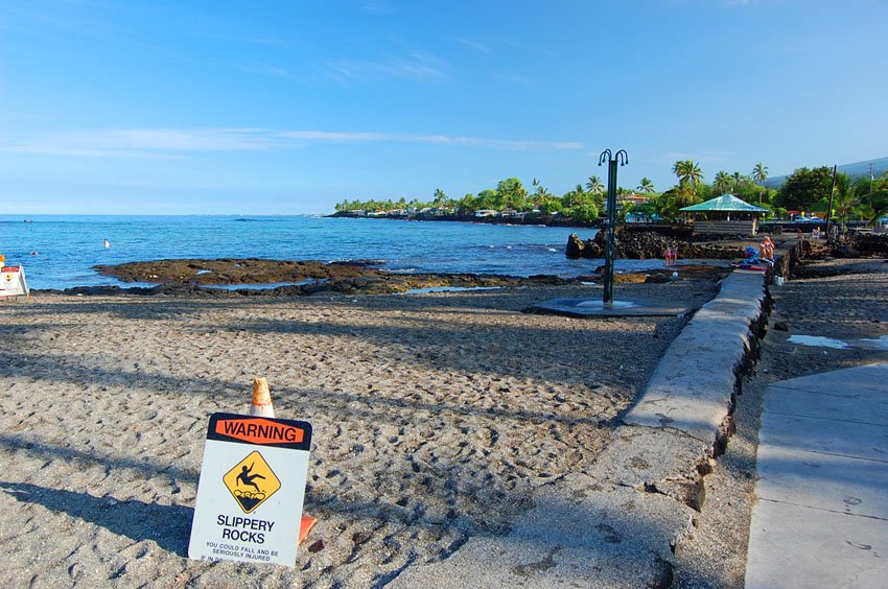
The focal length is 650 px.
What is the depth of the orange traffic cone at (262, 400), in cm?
335.2
